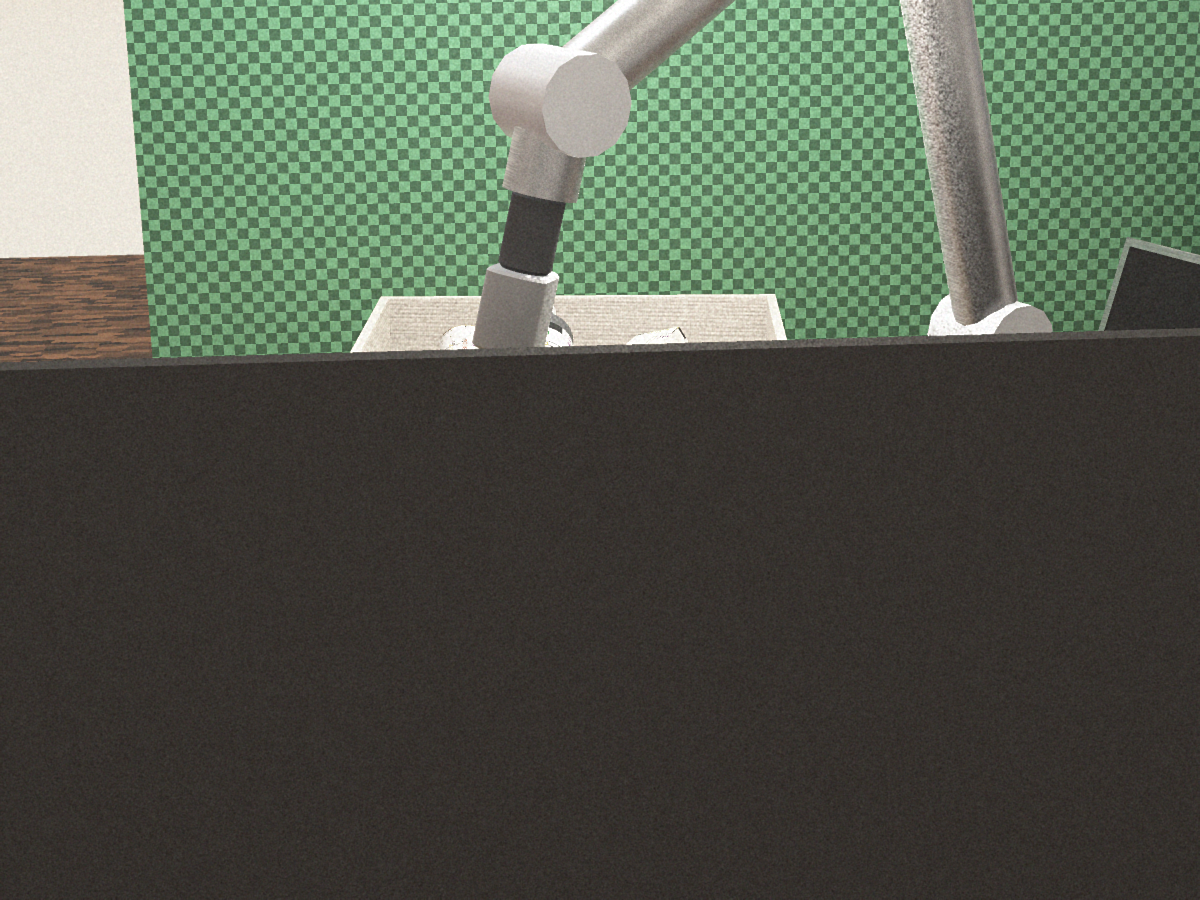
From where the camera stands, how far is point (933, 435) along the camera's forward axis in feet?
4.338

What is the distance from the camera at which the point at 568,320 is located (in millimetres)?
2036

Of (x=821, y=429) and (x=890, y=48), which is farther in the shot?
(x=890, y=48)

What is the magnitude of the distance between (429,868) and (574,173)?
1.658ft

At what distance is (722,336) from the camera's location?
203.8 cm

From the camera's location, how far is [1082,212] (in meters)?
2.355

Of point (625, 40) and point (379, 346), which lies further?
point (379, 346)

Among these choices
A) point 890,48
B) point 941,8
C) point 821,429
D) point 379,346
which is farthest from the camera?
point 890,48

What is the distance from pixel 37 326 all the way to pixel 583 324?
3.717 meters

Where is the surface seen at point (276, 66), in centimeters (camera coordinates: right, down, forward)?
(-36.1, -42.8, 224.2)

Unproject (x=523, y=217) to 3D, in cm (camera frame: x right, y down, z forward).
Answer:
(-5.6, -17.0, 146.6)

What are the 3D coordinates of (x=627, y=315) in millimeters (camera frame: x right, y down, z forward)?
(28, -136, 2033)

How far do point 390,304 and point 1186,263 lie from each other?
2.651 feet

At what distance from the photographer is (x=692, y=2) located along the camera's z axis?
58.04 inches

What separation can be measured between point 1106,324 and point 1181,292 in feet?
0.341

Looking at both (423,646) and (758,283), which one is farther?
(758,283)

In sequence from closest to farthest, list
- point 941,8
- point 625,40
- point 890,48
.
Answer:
point 625,40 → point 941,8 → point 890,48

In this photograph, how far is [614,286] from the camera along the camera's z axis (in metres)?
2.344

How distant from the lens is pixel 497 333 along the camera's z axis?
147.4 cm

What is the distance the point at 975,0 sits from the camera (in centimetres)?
227.2

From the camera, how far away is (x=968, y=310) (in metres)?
1.729

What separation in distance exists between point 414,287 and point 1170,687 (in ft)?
3.850

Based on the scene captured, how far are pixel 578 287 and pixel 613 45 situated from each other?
89.7 centimetres
